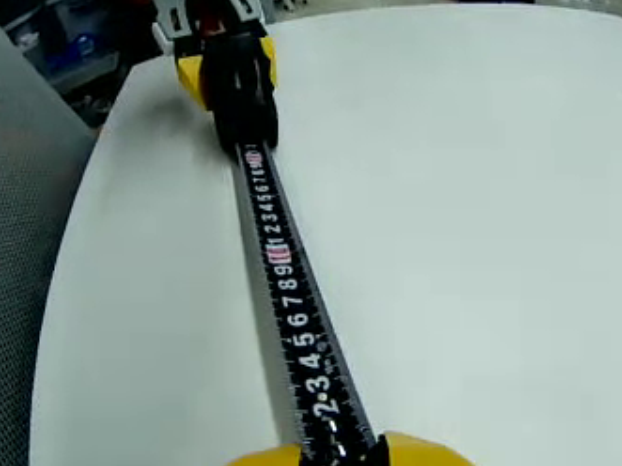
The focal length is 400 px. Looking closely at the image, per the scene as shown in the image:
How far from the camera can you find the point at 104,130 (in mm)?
389

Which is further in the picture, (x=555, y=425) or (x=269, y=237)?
(x=269, y=237)

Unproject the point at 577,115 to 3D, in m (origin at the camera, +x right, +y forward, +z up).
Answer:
(0.242, 0.295, 0.113)

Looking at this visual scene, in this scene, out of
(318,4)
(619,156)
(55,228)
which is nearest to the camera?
(619,156)

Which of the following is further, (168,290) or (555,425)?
(168,290)

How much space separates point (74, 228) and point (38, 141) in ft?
0.36

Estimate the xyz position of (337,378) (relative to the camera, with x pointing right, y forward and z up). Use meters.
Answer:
(0.008, 0.127, -0.049)

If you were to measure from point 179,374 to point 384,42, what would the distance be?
0.46 m

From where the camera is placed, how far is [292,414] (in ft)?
0.48

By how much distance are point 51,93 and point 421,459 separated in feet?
1.44

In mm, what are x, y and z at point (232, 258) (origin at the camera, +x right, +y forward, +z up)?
(-44, 216, -14)

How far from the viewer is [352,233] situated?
0.715 feet

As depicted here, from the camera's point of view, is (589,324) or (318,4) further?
(318,4)

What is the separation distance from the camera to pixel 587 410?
4.87 inches

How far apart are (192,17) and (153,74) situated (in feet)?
0.79

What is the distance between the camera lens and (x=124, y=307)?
0.20 metres

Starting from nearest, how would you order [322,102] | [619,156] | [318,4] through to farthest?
[619,156] → [322,102] → [318,4]

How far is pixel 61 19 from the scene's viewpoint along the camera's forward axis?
100.8 cm

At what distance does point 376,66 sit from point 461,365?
13.47 inches

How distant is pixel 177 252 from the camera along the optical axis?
0.23 meters

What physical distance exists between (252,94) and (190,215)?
0.299ft

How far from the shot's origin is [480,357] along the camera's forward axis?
0.501ft

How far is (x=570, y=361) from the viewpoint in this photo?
14.2 centimetres
